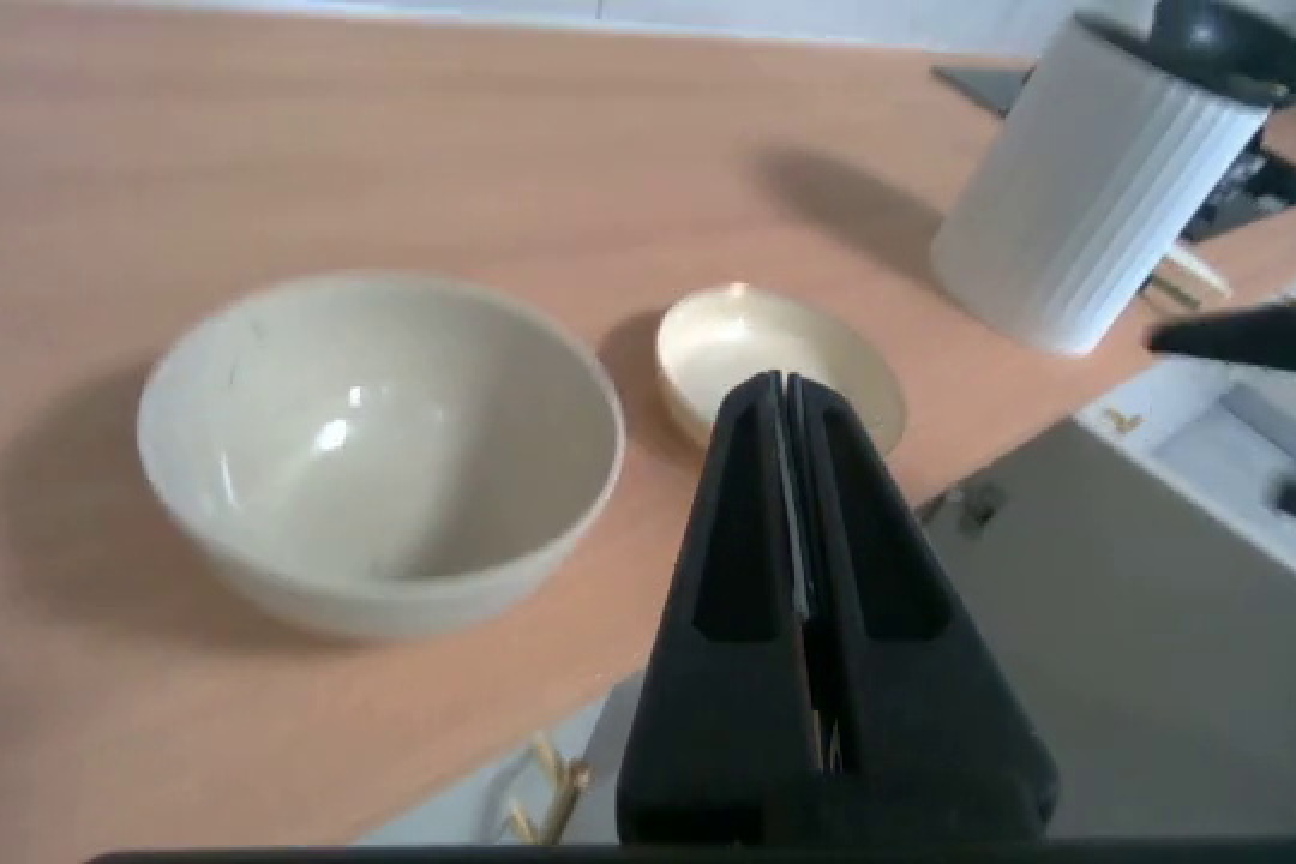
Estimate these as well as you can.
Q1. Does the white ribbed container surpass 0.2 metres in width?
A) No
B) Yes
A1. A

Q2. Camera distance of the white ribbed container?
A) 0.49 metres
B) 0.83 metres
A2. A

